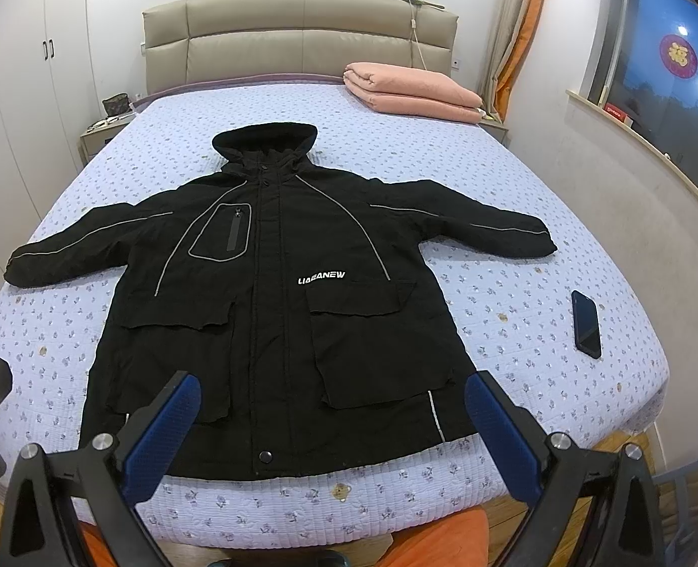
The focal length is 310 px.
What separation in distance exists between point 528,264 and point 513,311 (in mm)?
160

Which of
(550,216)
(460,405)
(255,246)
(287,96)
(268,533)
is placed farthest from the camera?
(287,96)

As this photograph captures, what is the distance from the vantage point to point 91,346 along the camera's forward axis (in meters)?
0.309

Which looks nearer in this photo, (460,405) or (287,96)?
(460,405)

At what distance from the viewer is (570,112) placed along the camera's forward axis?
130.0cm

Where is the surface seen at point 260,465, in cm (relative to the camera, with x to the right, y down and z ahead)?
(-8.1, 17.2, 24.5)

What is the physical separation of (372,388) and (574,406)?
0.359m

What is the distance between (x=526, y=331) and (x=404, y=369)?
0.261 metres

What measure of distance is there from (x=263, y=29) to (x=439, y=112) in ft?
3.437

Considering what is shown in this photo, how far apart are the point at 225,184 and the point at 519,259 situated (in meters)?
0.608

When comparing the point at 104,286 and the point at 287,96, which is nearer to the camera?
the point at 104,286

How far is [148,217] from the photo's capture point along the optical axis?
0.442 metres

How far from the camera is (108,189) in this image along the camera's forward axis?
21.87 inches

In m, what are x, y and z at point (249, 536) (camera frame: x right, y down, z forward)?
(-0.093, 0.247, 0.212)

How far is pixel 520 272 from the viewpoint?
547 mm

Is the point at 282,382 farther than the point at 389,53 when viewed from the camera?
No

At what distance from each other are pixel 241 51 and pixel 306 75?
0.396m

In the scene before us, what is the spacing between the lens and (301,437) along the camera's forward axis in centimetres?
27.1

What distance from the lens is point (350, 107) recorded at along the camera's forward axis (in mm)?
1062

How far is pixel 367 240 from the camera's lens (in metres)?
0.477

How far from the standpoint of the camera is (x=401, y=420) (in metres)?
0.291

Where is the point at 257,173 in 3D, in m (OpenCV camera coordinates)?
(-0.177, -0.216, 0.557)

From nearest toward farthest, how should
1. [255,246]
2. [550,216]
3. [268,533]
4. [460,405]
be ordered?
[268,533], [460,405], [255,246], [550,216]
